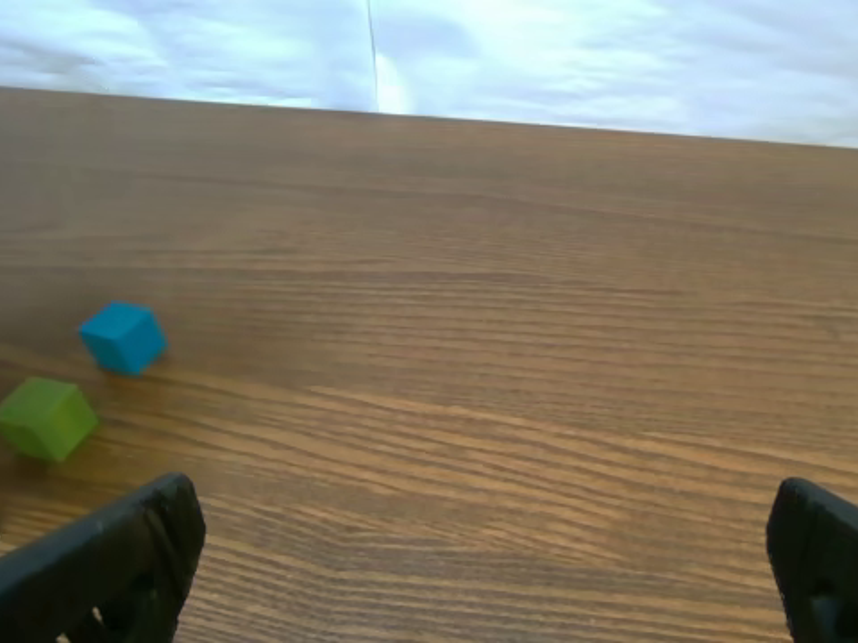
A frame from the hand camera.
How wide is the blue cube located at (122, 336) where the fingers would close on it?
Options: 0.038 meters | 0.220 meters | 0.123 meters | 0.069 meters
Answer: 0.038 meters
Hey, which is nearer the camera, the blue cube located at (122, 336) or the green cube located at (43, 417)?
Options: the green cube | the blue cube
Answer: the green cube
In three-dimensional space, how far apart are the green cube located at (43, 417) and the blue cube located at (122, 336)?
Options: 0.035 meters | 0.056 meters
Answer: 0.056 meters
